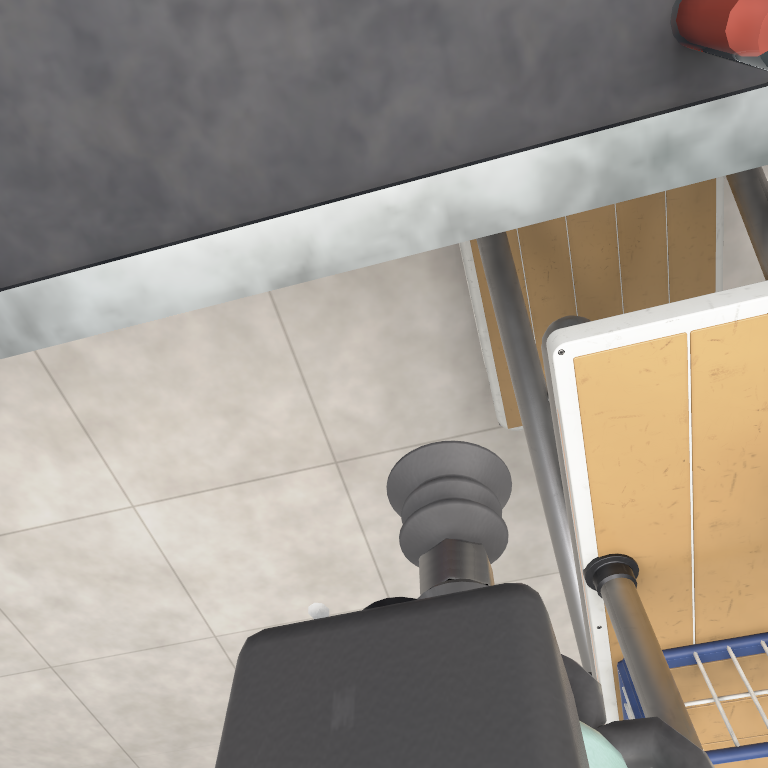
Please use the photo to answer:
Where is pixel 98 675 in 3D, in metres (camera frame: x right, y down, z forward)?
(-0.987, 1.008, 2.305)

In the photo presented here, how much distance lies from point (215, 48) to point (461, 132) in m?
0.193

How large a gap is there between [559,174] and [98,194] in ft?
1.219

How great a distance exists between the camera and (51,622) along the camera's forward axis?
2.151 m

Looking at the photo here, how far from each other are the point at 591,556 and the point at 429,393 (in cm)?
107.2

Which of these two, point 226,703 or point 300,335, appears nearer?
point 300,335

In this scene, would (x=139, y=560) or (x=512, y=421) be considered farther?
(x=139, y=560)

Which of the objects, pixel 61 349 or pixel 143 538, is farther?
pixel 143 538

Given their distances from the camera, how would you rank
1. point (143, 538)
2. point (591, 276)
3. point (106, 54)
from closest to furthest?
point (106, 54)
point (591, 276)
point (143, 538)

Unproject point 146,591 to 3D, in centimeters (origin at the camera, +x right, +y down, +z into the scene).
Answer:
(-74.0, 64.7, 207.9)

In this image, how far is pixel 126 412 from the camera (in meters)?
1.713

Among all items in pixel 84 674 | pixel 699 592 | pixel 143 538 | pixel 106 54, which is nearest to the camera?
pixel 106 54

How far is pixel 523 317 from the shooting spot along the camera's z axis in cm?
107.9

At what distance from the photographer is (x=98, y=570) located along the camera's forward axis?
6.643 ft

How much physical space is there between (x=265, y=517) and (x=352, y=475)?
0.974 feet

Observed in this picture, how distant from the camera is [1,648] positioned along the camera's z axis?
221.9 centimetres

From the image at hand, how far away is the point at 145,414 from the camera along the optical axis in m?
1.717

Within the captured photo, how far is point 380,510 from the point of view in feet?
6.263

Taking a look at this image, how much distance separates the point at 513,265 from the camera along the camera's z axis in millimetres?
1112

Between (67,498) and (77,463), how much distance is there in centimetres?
13.8

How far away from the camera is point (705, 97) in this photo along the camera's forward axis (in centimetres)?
50.9

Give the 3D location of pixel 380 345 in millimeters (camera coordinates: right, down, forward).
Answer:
(-8, -93, 1618)

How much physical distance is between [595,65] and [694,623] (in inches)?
21.56
